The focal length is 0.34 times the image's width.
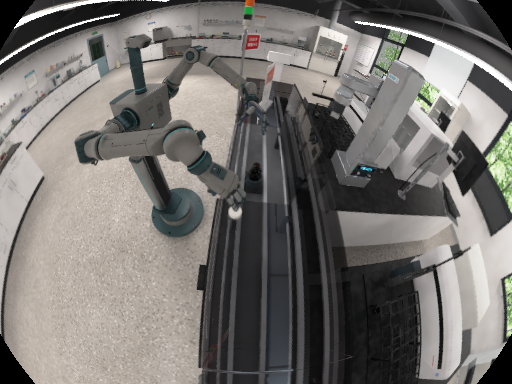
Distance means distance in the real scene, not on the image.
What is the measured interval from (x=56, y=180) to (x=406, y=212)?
174.18 inches

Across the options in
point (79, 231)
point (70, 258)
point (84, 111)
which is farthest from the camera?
point (84, 111)

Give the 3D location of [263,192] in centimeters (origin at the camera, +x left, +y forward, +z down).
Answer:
(-3.8, 89.7, 0.3)

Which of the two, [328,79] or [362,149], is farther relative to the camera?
[328,79]

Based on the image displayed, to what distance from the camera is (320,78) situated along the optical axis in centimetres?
540.8

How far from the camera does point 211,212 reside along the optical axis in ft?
5.490

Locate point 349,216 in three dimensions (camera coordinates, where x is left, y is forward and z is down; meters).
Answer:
(-0.604, 1.023, 0.158)

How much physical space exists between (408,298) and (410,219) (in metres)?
0.824

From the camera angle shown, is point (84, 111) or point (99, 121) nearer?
point (99, 121)

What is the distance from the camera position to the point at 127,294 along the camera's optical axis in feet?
3.479

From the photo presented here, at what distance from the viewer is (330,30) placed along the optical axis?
168.20 inches

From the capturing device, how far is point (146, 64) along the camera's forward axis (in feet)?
16.656

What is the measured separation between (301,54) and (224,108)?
5264mm

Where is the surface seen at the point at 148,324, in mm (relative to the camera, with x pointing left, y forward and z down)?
(878, 960, 1083)

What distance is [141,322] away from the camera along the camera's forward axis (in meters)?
0.952

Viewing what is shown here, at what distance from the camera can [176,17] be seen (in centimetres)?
425.4

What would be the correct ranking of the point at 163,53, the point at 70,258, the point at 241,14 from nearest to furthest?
the point at 70,258, the point at 241,14, the point at 163,53

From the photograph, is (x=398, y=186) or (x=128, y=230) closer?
(x=398, y=186)

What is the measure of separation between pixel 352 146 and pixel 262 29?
7584mm

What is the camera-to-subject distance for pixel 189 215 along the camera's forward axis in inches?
60.18

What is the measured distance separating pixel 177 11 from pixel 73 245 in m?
8.733

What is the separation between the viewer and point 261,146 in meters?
1.160

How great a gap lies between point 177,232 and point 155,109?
109.0cm
